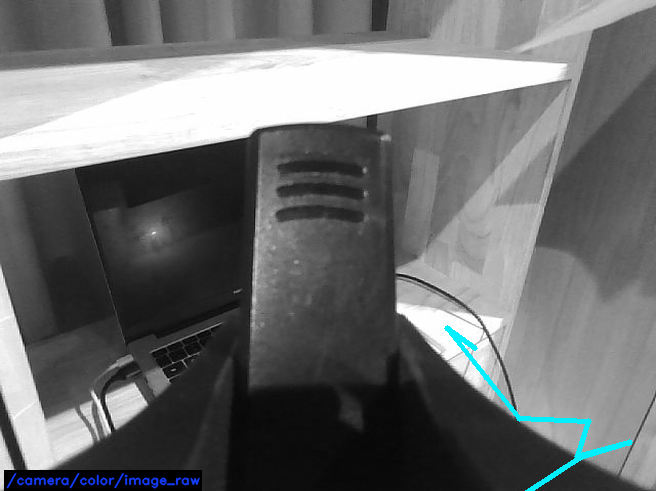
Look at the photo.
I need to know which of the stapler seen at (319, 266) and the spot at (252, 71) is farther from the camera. the spot at (252, 71)
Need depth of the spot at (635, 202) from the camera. 61.6 cm
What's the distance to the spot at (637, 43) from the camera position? 57.9 cm
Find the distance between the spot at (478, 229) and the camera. 71.6 cm
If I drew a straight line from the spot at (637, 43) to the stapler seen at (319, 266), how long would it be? 64.3 cm
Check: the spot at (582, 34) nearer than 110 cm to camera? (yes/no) yes
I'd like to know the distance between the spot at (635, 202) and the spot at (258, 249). 65.7 cm
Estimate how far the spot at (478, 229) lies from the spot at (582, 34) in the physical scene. 27.8 cm
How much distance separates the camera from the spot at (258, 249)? 9.1 cm
